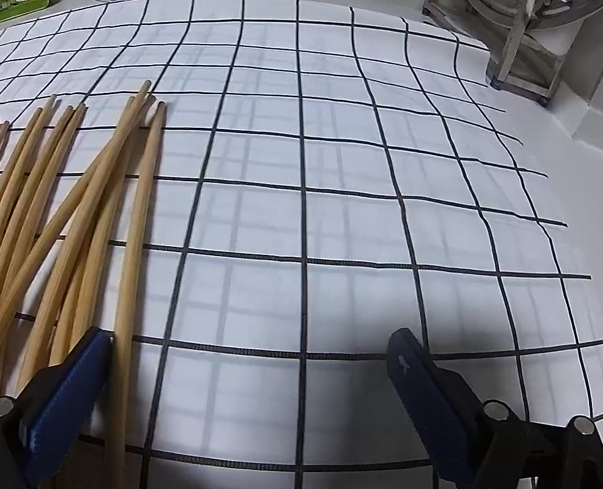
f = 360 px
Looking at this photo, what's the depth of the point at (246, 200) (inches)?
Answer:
Approx. 6.1 inches.
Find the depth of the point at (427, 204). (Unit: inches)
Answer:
Approx. 6.6 inches.
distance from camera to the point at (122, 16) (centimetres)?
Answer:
Approx. 25.4 centimetres.
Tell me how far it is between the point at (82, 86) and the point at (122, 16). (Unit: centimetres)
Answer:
Approx. 11.9 centimetres.
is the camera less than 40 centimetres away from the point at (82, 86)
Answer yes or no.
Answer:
Yes.
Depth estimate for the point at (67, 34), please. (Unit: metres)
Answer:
Approx. 0.240 metres.
